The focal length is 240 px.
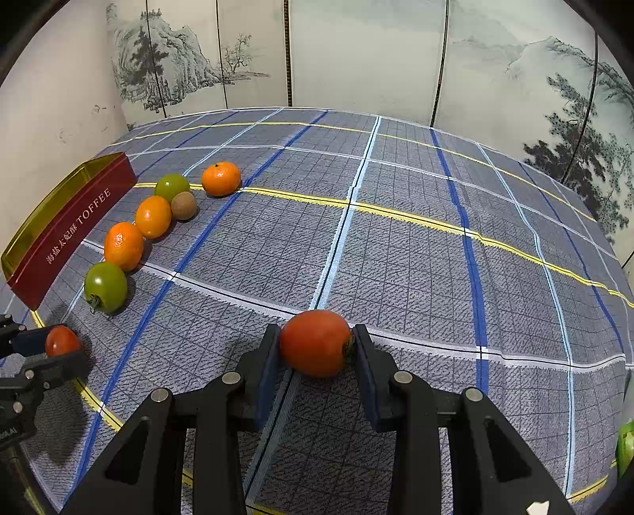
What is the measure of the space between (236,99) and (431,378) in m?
1.229

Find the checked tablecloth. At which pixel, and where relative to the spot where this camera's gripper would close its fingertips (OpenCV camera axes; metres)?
(396, 246), offset (0.059, -0.053, 0.041)

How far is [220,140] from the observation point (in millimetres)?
326

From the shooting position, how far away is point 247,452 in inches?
3.46

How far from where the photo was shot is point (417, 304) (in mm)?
139

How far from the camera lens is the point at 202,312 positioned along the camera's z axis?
5.38 inches

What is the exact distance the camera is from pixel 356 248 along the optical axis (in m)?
0.169

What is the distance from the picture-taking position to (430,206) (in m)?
0.204

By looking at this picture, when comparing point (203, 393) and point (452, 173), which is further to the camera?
point (452, 173)

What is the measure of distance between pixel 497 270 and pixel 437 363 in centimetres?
10.1

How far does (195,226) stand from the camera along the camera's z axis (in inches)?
7.38

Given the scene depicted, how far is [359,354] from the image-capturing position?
0.095 m

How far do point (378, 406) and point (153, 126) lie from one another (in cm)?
76.8

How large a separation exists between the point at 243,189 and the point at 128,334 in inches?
6.49

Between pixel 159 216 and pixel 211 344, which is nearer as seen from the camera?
pixel 211 344

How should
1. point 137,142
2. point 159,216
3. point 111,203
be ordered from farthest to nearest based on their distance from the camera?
1. point 137,142
2. point 111,203
3. point 159,216

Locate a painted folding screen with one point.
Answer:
(357, 56)

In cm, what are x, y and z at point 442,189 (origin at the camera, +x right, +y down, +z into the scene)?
(13.7, -8.5, 22.6)

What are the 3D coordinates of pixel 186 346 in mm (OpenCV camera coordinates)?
(-74, 45, 122)
